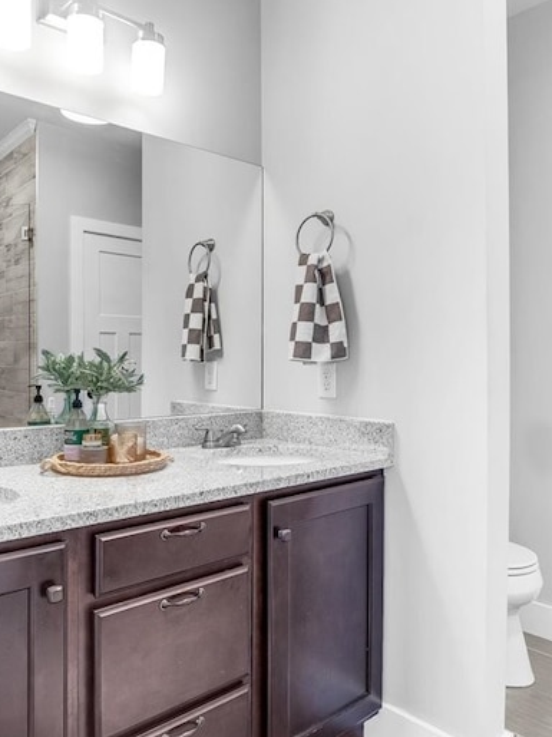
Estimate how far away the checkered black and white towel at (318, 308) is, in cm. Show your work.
Edge pixels: (319, 255), (318, 364)
Physical span: about 36.1 cm
Span in pixels = sqrt((319 - 318)^2 + (364 - 255)^2) = 109 px
Focal length: about 660 px
Depth = focal length * physical span / span in pixels = 660 * 36.1 / 109 = 218.6 cm
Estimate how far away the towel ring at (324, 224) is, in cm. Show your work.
Edge pixels: (325, 209), (326, 251)
Physical span: about 14.5 cm
Span in pixels = sqrt((326 - 325)^2 + (251 - 209)^2) = 42 px
Depth = focal length * physical span / span in pixels = 660 * 14.5 / 42 = 227.9 cm
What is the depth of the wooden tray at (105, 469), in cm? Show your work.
Edge pixels: (39, 468), (171, 462)
Physical span: about 35.2 cm
Span in pixels = sqrt((171 - 39)^2 + (468 - 462)^2) = 132 px
Depth = focal length * physical span / span in pixels = 660 * 35.2 / 132 = 176.0 cm
